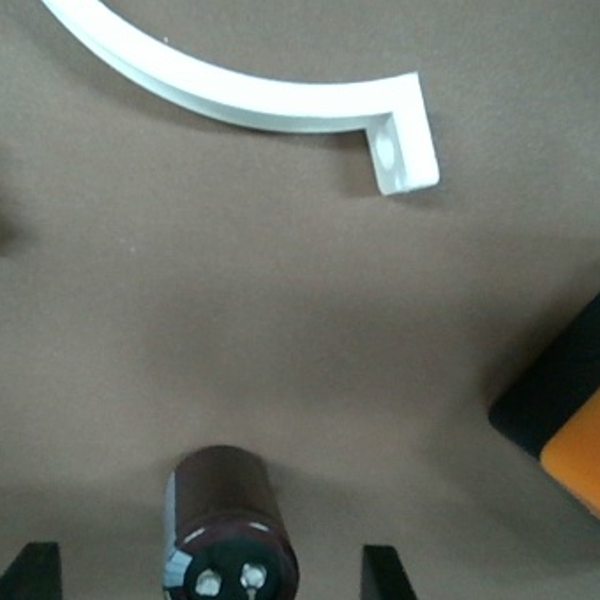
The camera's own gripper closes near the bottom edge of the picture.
**How far to the side of the end effector does the capacitor seen at column 232, row 549 lie?**
0.6 cm right

